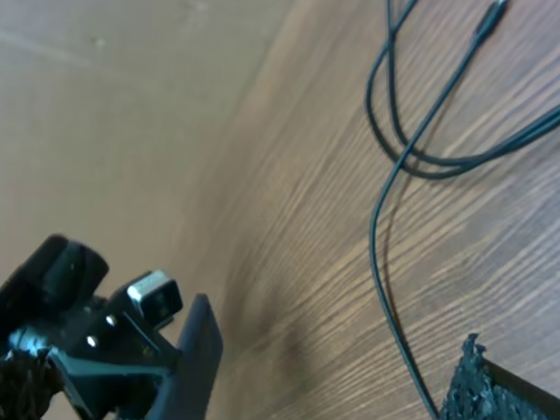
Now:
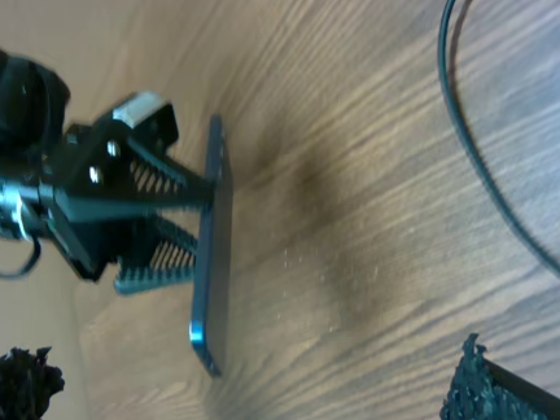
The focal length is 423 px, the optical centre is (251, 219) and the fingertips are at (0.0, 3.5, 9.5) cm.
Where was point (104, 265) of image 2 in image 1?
[105, 413]
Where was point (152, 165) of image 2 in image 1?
[141, 334]
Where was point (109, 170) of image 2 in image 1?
[105, 337]
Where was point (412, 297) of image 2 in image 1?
out of view
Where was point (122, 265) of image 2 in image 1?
[118, 415]
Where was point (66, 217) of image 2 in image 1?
[67, 371]
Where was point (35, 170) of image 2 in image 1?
[56, 332]
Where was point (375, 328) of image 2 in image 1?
out of view
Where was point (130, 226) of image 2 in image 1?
[130, 381]
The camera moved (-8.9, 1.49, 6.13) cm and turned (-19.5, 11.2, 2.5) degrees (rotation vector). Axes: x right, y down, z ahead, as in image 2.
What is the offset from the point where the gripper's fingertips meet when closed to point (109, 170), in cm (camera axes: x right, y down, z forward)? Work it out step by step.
Match in image 1: (105, 337)
Lens distortion: small
Corrected for the turn = (105, 337) rotated by (19.5, -11.2, -2.5) degrees = (15, 202)
Parallax in x = 15 - 109 = -94 px
Pixels from centre = 15 - 251 = -236 px
Depth = (focal length · move right - pixels from centre · move ahead) / parallax = (423 · (-8.9) - (-236) · 6.13) / (-94) = (-3764.7 - (-1446.68)) / (-94) = -2318.02 / (-94) = 24.7 cm
Right of the camera = (x - centre x) · depth / focal length = (109 - 251) · 24.7 / 423 = -8.3 cm
Down from the camera = (y - centre y) · depth / focal length = (170 - 219) · 24.7 / 423 = -2.9 cm
From the fingertips = (right, down, depth) - fingertips = (-8.3, -2.9, 24.7) - (0.0, 3.5, 9.5) = (-8.3, -6.4, 15.2) cm
Between the fingers? no
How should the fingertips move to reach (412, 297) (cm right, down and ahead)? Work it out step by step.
Match in image 1: out of view, so can't triangulate
Depth by eye ≈ 28.9 cm
Right of the camera = (x - centre x) · depth / focal length = (412 - 251) · 28.9 / 423 = 11.0 cm
Down from the camera = (y - centre y) · depth / focal length = (297 - 219) · 28.9 / 423 = 5.3 cm
From the fingertips = (right, down, depth) - fingertips = (11.0, 5.3, 28.9) - (0.0, 3.5, 9.5) = (11.0, 1.8, 19.4) cm
Between the fingers? no
